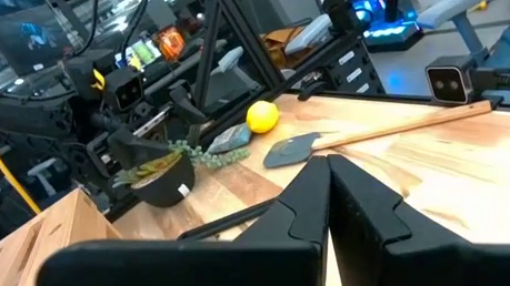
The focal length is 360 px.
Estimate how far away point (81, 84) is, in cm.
52.7
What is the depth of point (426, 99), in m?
0.440
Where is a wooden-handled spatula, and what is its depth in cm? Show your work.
Pixel: (291, 151)
Edges: (264, 157), (487, 102)
Size in the image = √((487 − 264)² + (157 − 102)²) = 230 px
Actual size ≈ 29.6 cm
Distance = focal length × actual size / size in the image = 360 × 29.6 / 230 = 46.3 cm
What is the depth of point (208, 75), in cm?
68.2
